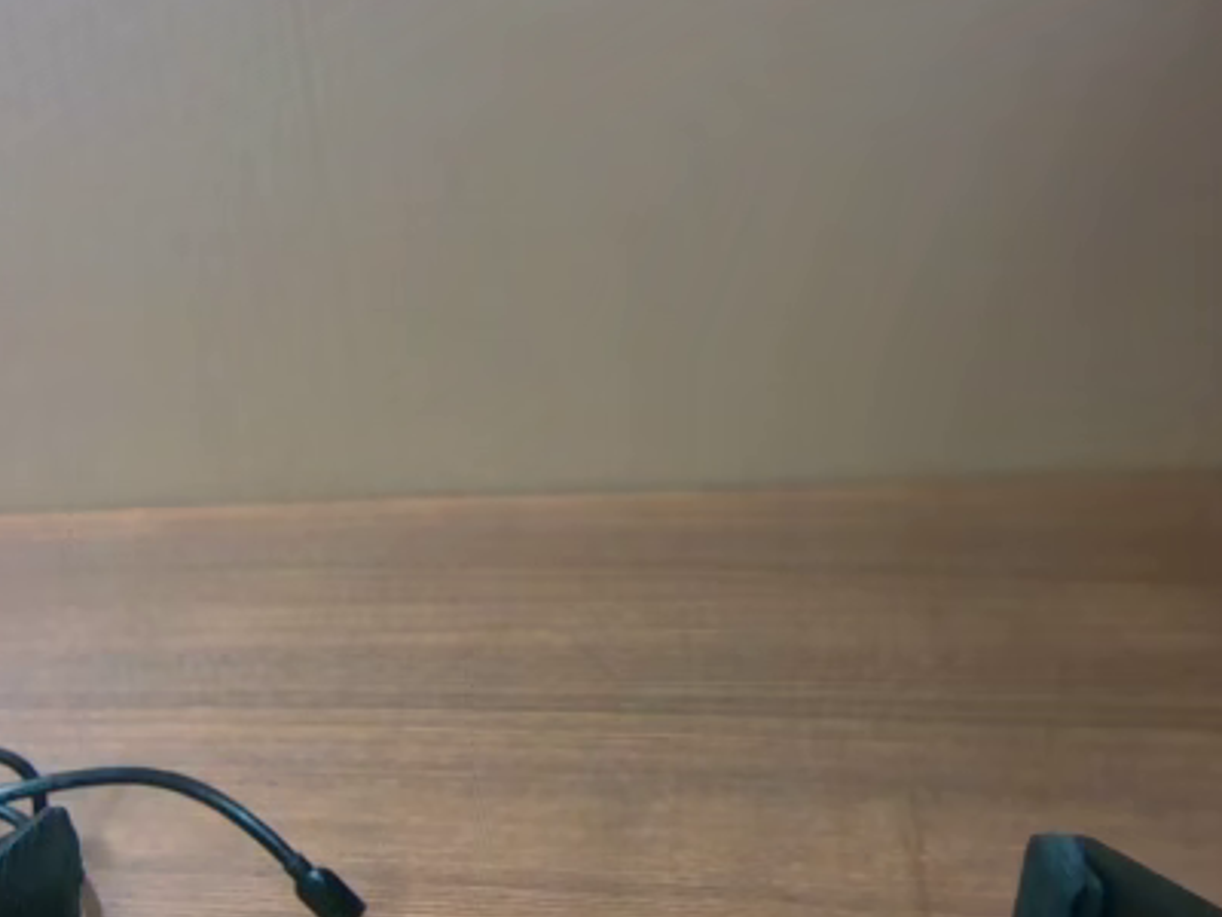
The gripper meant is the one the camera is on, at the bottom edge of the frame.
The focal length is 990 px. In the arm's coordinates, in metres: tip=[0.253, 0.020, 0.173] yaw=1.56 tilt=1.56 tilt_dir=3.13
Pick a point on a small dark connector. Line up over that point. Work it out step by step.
Small dark connector: pixel (322, 891)
Going straight down, the gripper lands: below the image
Gap right in the image ≈ -0.094 m
Gap up in the image ≈ 0.167 m
Image right, in the arm's axes = (cos(yaw), sin(yaw)) = (cos(1.56), sin(1.56)) = (0.011, 1.000)
Image up, in the arm's axes = (-sin(yaw), cos(yaw)) = (-1.000, 0.011)
Move = gap right × image right + gap up × image up = -0.094 × (0.011, 1.000) + 0.167 × (-1.000, 0.011) = (-0.168, -0.092) m
Target = tip + move = (0.253, 0.020) + (-0.168, -0.092) = (0.085, -0.072) m
Distance to move = √((-0.168)² + (-0.092)²) = 0.192 m
Lined up before the move (within 0.02 m)? 0.192 ≥ 0.02, so no
